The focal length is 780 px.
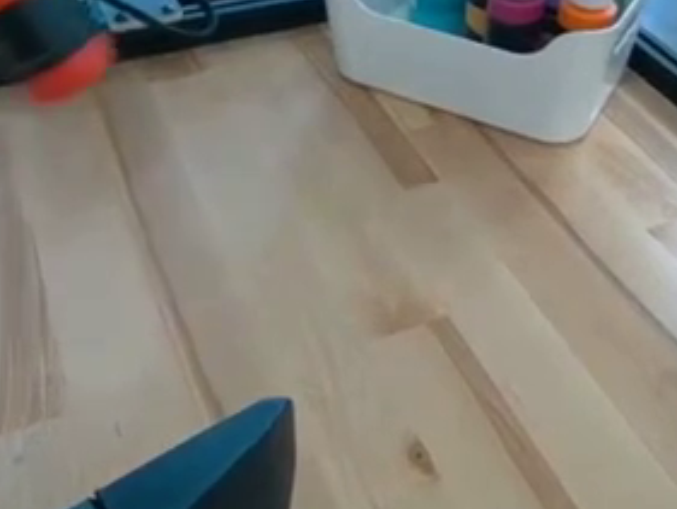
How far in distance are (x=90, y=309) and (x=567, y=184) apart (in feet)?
0.88

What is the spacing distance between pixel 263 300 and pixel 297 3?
11.01 inches

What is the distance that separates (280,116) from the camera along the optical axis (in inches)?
20.26

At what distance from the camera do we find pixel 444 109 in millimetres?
509

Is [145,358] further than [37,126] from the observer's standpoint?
No

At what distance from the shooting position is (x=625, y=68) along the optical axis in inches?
21.53

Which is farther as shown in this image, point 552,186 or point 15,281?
point 552,186

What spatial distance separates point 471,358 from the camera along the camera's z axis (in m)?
0.36

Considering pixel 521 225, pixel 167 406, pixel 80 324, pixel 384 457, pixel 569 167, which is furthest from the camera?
pixel 569 167

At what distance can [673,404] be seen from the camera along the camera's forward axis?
0.34 meters

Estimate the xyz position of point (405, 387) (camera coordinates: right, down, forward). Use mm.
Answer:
(31, 60, 355)

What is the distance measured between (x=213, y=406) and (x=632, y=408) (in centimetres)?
18.8

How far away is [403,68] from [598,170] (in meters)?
0.14

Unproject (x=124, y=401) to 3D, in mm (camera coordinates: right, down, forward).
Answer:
(-93, 65, 359)

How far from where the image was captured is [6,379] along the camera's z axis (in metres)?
0.37

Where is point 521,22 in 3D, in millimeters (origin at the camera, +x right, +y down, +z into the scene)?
(108, -136, 459)

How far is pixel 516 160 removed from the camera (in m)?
0.47

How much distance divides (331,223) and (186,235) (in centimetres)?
7.7

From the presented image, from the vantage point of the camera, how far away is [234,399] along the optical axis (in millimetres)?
357

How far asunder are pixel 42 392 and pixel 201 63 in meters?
0.28

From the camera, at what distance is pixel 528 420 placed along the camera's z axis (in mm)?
337

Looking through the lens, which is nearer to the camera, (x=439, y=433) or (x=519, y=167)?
(x=439, y=433)

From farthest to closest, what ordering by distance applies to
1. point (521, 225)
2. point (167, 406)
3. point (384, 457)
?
point (521, 225), point (167, 406), point (384, 457)
